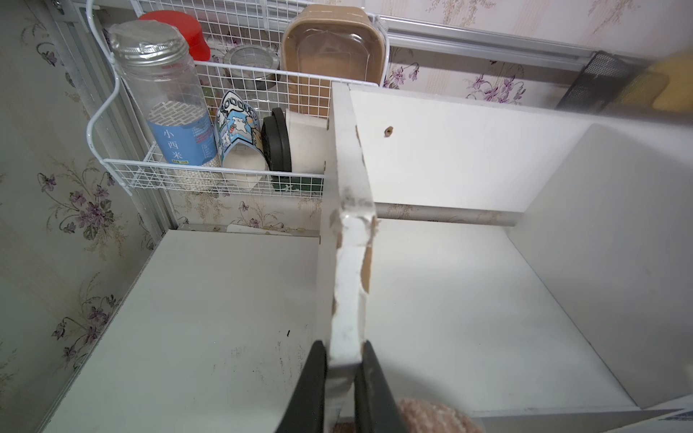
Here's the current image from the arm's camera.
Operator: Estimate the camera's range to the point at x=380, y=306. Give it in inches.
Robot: 6.6 inches, roughly.
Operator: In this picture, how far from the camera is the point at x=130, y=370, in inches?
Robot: It's roughly 13.0 inches from the lens.
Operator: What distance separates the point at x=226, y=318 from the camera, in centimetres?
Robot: About 39.7 centimetres from the camera.
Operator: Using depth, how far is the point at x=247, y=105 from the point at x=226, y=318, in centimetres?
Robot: roughly 31.0 centimetres
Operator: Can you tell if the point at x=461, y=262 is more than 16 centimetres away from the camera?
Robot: yep
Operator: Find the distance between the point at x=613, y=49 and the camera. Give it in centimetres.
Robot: The depth is 40.4 centimetres.
